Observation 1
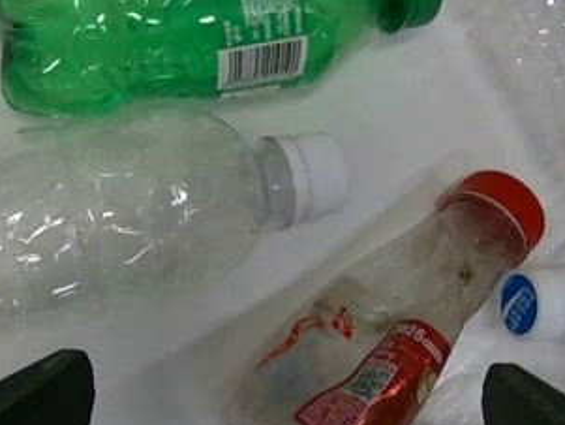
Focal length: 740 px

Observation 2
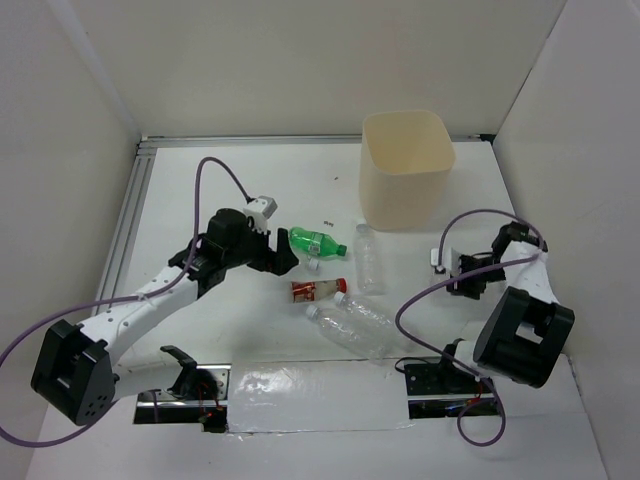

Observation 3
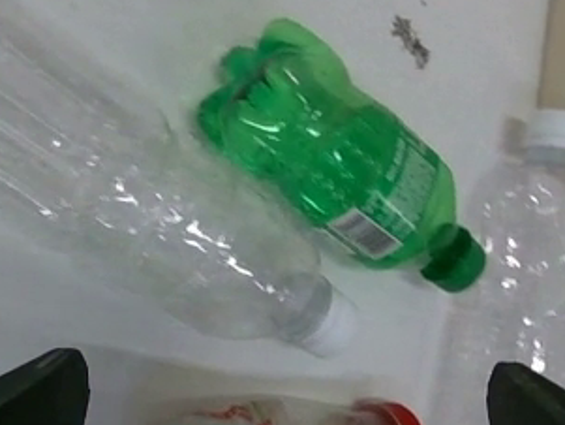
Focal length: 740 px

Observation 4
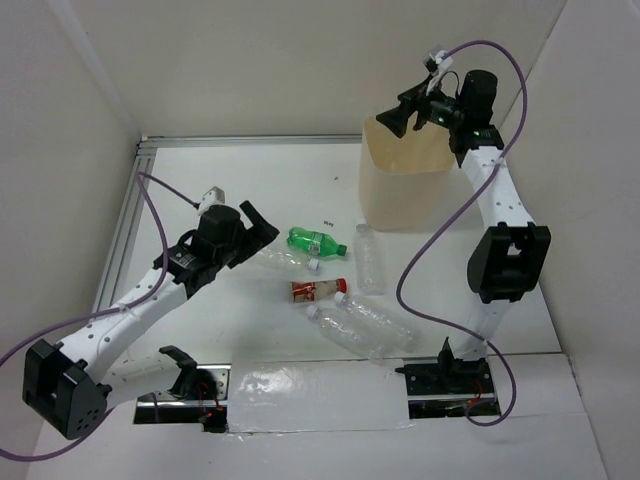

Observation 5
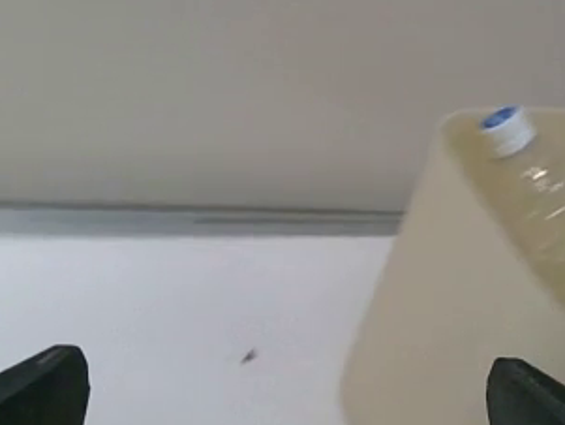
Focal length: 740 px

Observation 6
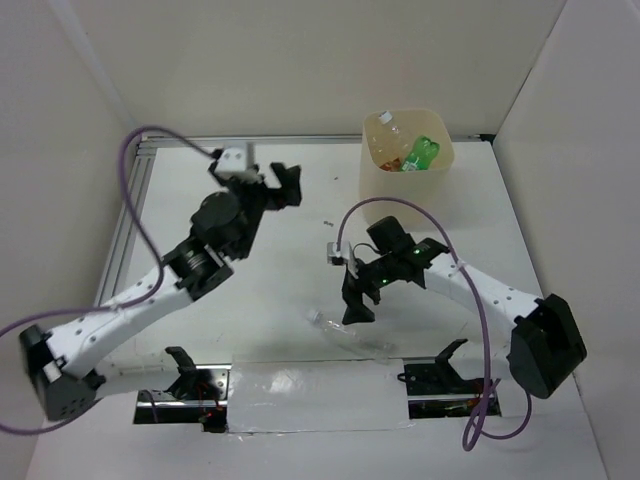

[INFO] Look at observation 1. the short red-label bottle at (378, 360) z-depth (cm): 24
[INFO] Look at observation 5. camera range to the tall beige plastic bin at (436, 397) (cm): 46
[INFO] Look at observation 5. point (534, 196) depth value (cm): 55
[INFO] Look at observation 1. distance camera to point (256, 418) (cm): 24
